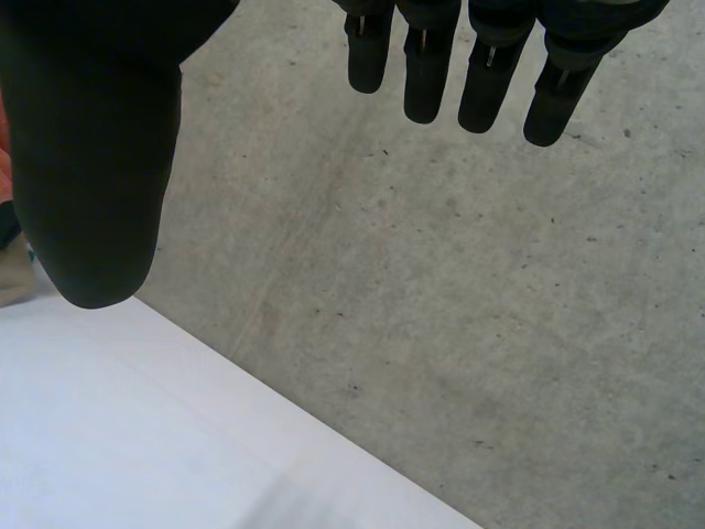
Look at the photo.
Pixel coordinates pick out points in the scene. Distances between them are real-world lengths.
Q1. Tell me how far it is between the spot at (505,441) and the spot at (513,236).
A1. 30.2 cm

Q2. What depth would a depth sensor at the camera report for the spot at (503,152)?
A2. 63.4 cm

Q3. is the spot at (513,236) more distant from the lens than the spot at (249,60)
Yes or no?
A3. no

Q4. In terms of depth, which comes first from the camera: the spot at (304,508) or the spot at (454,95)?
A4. the spot at (304,508)

